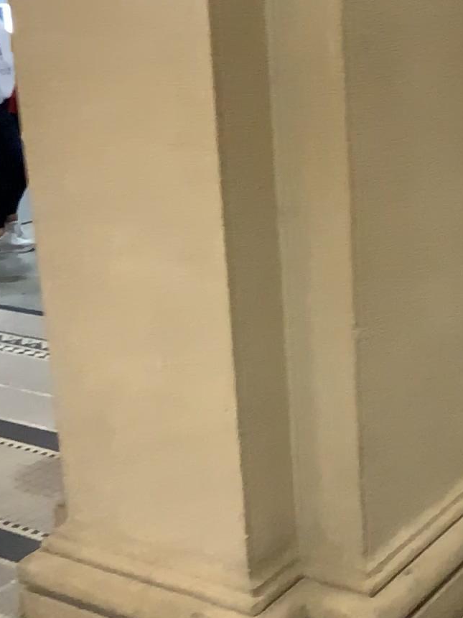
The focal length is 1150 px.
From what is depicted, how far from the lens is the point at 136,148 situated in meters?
2.34

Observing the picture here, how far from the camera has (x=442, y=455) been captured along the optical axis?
2.78m

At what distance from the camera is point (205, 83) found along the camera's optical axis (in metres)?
2.19

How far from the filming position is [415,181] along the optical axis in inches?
99.0

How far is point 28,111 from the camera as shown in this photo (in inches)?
98.6

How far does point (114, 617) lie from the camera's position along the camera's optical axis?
263 centimetres

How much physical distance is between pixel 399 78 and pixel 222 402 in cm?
78

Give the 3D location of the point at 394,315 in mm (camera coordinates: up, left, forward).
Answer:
(-15, -357, 2502)

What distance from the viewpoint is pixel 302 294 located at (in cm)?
241

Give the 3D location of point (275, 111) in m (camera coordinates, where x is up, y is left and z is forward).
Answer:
(0.40, -0.09, 2.34)

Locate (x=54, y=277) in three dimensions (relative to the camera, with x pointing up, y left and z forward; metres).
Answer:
(0.07, 0.39, 2.59)

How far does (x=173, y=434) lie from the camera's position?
8.16ft

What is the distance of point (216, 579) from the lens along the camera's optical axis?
98.2 inches
